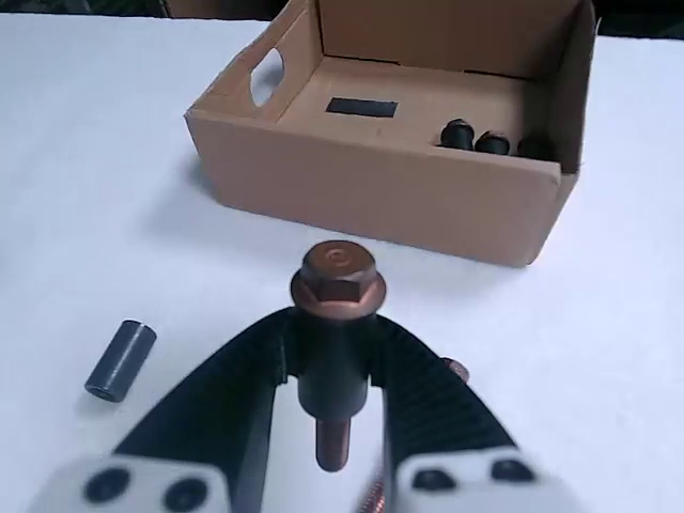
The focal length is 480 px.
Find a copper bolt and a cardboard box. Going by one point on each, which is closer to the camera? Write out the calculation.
Copper bolt: at (338, 283), depth ≈ 10.7 cm
Cardboard box: at (502, 64), depth ≈ 35.2 cm
Comparison: 10.7 < 35.2
Answer: copper bolt
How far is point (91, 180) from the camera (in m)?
0.323
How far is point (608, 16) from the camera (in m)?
1.677
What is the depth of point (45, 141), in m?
0.357
